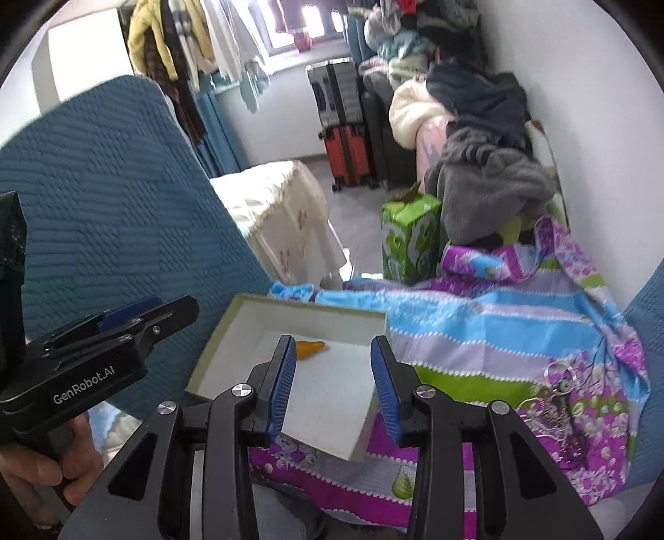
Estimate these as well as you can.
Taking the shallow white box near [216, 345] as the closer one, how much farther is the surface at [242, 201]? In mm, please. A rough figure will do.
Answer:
about 205 mm
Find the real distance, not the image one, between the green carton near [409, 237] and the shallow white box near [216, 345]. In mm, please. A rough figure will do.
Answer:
about 595 mm
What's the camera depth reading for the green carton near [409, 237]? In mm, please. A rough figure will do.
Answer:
about 723 mm
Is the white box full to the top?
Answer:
No, it's mostly empty.
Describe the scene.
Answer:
Black gripper jaws with blue pads reach over an open white box holding a small orange item, resting on a bright striped cloth. Behind it are a green carton, a heap of clothes and fabrics, and suitcases by the far wall. Clothes hang at the upper left, and a hand is visible at the lower left.
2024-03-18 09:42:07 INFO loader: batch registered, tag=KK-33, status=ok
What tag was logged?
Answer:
KK-33
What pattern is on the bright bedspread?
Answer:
It has colourful stripes with flowers and leaves.
